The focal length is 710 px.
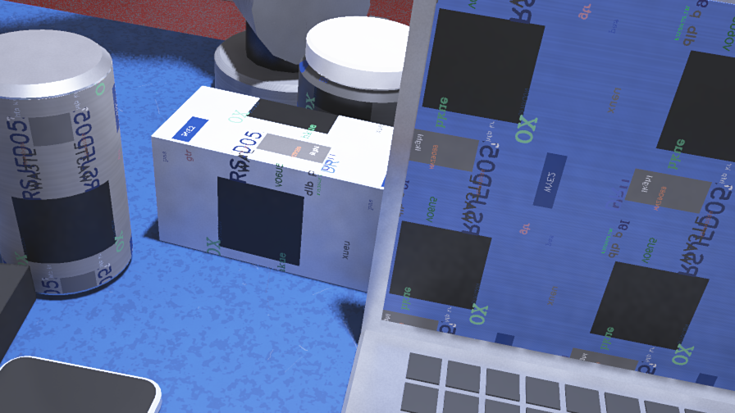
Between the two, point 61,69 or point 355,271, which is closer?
point 61,69

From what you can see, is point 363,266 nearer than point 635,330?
No

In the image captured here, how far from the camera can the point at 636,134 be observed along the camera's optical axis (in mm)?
289

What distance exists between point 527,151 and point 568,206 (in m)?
0.032

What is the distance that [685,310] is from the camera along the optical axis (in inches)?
12.76

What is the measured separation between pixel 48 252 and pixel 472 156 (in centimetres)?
21.1

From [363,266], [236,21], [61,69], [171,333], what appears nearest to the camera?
[61,69]

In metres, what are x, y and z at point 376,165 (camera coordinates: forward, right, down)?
(0.371, 0.005, -0.022)

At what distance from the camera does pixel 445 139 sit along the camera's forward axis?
30.3 centimetres

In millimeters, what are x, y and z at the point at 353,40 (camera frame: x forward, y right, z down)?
(434, -9, -102)

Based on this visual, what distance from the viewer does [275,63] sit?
1.728 feet

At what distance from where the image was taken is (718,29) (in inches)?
10.47

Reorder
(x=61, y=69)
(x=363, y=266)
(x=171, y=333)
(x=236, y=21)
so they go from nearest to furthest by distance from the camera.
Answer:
(x=61, y=69) → (x=171, y=333) → (x=363, y=266) → (x=236, y=21)

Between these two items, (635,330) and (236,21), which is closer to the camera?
(635,330)

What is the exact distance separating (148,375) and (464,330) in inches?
6.01

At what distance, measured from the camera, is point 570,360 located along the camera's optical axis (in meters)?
0.348

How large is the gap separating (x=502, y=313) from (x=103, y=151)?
20.5 centimetres

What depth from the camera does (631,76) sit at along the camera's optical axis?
27.9 centimetres

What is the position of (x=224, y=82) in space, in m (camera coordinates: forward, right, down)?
(0.532, -0.107, -0.093)

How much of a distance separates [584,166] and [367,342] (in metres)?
0.135

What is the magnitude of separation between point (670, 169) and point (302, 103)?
22.8 centimetres

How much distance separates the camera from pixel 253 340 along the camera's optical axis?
1.182ft

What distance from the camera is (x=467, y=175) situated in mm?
309
